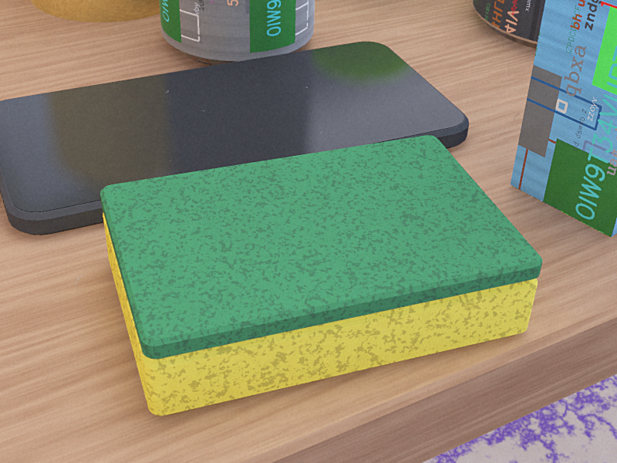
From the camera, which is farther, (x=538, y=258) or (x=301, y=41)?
(x=301, y=41)

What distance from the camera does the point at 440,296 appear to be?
0.221 m

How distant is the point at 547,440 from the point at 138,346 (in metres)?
0.983

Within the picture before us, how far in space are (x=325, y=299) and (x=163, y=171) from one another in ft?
0.311

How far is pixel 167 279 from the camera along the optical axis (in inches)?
8.52

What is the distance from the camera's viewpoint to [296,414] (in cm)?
21.7

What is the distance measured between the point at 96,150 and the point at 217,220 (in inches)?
3.04

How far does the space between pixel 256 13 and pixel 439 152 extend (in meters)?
0.113

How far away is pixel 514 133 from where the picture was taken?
327 mm

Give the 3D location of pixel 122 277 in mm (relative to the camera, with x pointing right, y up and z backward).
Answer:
(-46, -11, -222)

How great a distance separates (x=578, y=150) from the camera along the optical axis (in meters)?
0.273

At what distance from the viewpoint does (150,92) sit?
12.88 inches

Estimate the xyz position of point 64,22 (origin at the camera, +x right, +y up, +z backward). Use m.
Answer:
(-0.106, 0.090, -0.393)

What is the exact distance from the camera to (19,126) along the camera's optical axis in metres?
0.305

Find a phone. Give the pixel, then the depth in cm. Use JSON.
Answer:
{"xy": [206, 125], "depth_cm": 30.9}

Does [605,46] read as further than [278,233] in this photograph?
Yes

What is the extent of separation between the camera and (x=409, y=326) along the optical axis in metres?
0.223

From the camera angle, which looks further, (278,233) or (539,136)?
(539,136)
